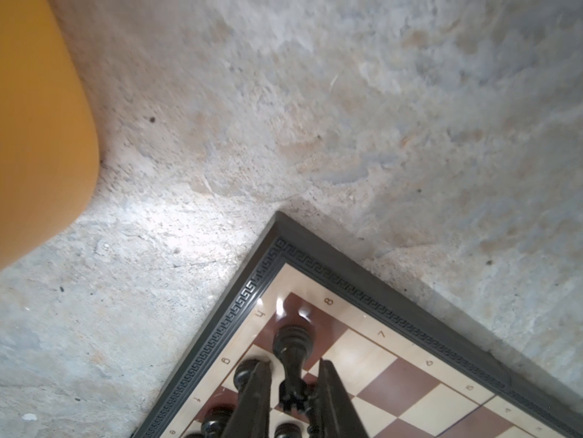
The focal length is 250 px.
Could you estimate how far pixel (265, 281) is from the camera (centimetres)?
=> approximately 9.8 centimetres
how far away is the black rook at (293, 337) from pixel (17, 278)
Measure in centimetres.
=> approximately 13.1 centimetres
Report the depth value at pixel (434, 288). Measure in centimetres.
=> approximately 12.0 centimetres
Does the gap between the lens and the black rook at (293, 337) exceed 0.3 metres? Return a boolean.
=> false
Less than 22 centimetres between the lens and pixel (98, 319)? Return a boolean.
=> true
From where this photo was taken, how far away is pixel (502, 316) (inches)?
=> approximately 5.0 inches
